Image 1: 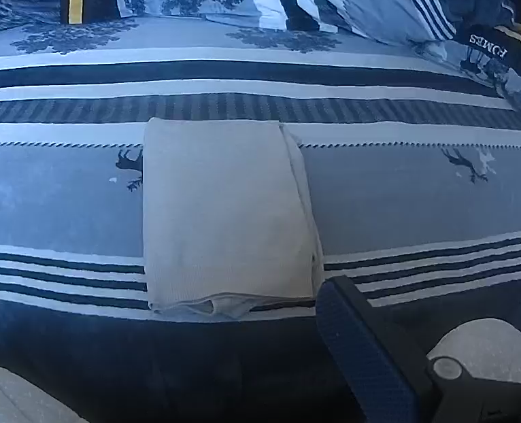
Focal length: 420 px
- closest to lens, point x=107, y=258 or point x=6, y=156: point x=107, y=258
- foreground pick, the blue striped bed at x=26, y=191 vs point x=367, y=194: the blue striped bed at x=26, y=191
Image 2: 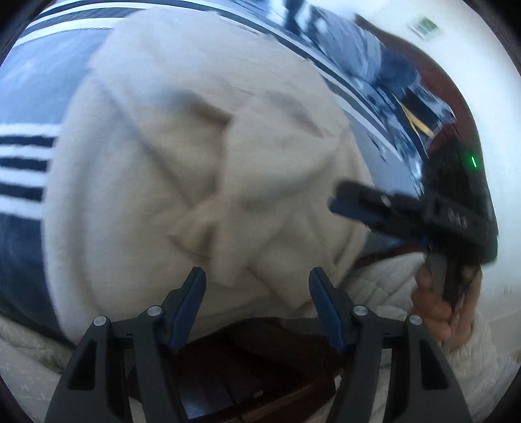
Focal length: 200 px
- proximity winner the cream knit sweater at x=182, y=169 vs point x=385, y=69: the cream knit sweater at x=182, y=169
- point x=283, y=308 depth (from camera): 18.6 cm
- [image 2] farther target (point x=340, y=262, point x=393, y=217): point x=340, y=262
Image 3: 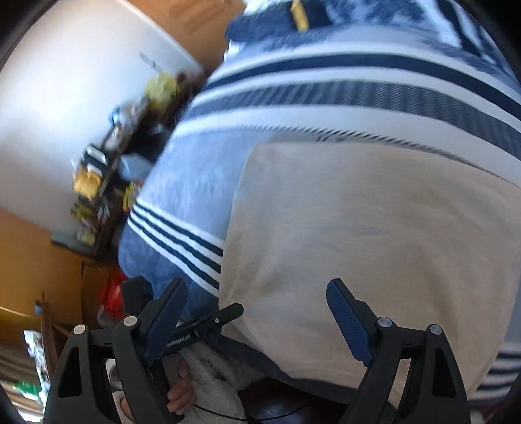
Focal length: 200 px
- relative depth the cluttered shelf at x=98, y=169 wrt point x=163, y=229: 52.8 cm
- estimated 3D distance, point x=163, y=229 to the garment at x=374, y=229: 41.0 cm
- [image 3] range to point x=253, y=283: 26.2 cm
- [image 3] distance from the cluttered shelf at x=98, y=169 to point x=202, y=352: 128.3 cm
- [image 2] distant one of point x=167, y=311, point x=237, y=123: point x=237, y=123
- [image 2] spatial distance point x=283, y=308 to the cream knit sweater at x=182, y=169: 16.0 cm
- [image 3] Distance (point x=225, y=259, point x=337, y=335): 18.8 cm
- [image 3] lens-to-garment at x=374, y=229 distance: 20.6 cm
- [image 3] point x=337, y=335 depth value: 18.9 cm
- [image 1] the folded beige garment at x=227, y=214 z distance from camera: 53.1 cm
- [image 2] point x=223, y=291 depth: 14.9 cm
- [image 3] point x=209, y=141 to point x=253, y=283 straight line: 35.6 cm
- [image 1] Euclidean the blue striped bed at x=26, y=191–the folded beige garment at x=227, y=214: 30.7 cm
